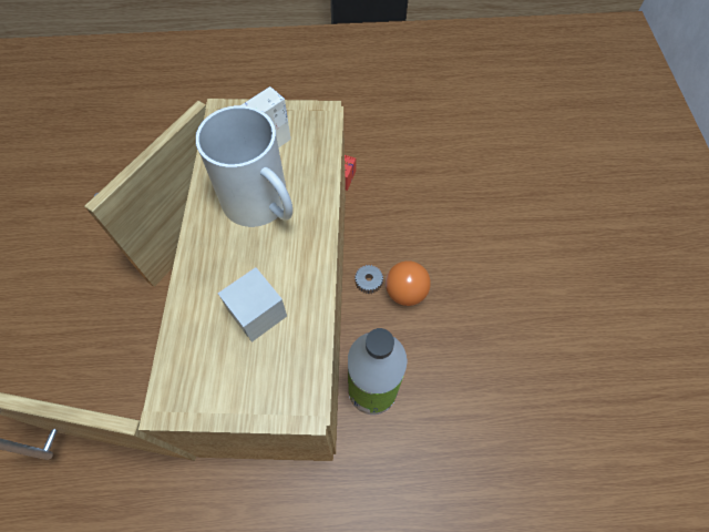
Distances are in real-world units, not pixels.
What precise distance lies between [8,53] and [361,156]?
762 millimetres

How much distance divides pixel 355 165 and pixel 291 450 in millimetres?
483

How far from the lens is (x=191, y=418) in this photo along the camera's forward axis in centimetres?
48.9

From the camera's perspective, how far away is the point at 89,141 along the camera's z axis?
923 millimetres

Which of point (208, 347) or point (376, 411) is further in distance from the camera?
point (376, 411)

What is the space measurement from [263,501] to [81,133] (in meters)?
0.723

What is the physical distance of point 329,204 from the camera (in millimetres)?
603

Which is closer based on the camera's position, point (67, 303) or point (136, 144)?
point (67, 303)

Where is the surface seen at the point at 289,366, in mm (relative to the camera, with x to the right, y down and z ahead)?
(-65, 101, 514)

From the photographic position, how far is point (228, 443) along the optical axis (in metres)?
0.553

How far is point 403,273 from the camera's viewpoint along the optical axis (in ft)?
2.395

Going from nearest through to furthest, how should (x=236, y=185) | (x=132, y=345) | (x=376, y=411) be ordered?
1. (x=236, y=185)
2. (x=376, y=411)
3. (x=132, y=345)

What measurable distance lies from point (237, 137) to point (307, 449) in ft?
1.175

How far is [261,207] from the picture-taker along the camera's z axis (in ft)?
1.837

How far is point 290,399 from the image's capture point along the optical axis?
0.498 m

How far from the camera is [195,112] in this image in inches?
26.31

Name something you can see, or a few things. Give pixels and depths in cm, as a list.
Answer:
- block [254,304]: 49.5 cm
- gear [368,274]: 78.7 cm
- mug [248,180]: 51.2 cm
- bottle [376,371]: 55.6 cm

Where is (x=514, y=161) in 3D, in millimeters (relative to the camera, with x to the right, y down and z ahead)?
(285, -186, 905)
